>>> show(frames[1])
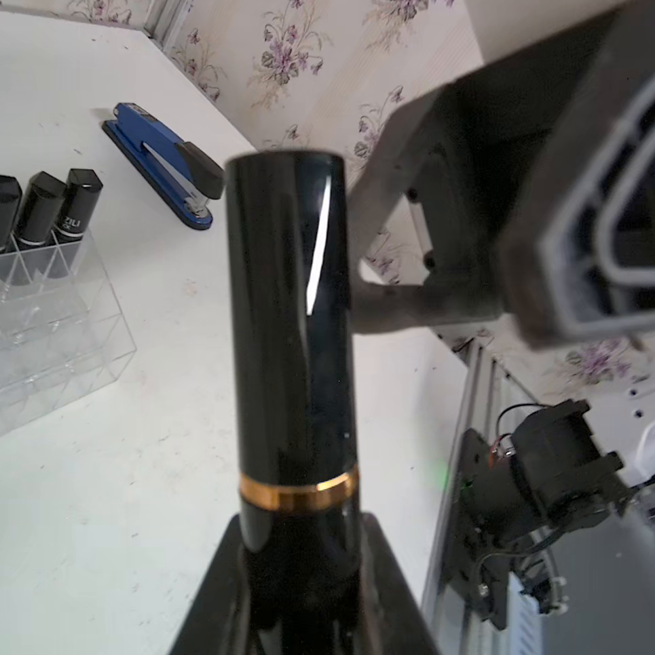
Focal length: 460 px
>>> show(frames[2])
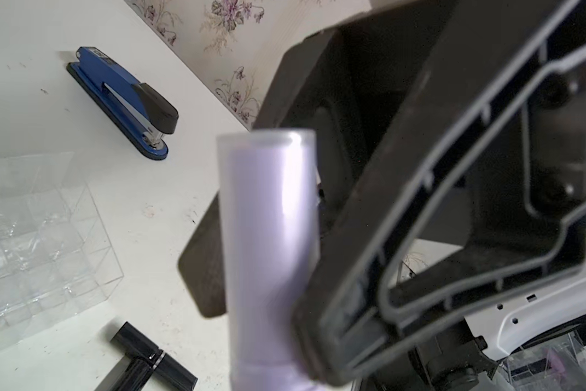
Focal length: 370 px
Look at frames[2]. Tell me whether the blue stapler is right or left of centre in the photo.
left
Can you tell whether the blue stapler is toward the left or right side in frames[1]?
left
